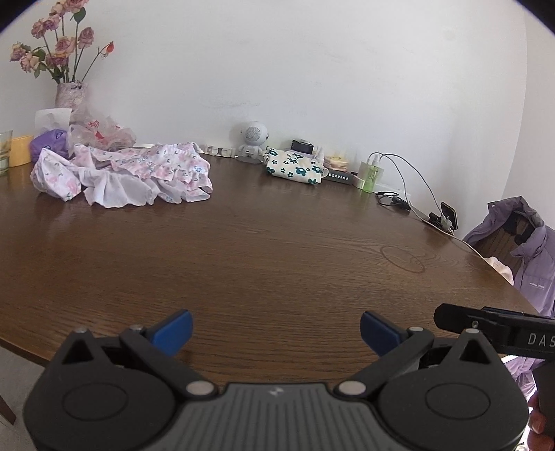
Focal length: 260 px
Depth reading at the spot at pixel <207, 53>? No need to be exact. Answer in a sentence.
The spot at pixel <207, 53> sits 70 centimetres from the camera.
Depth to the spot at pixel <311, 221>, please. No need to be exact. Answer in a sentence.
From the lens, the spot at pixel <311, 221> is about 41 centimetres away.
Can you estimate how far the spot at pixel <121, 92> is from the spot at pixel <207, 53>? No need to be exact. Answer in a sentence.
As the crow flies, the spot at pixel <207, 53> to the spot at pixel <121, 92> is 32 centimetres.
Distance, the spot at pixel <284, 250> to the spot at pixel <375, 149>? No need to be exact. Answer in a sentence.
The real-world distance between the spot at pixel <284, 250> and the spot at pixel <375, 149> is approximately 75 centimetres.
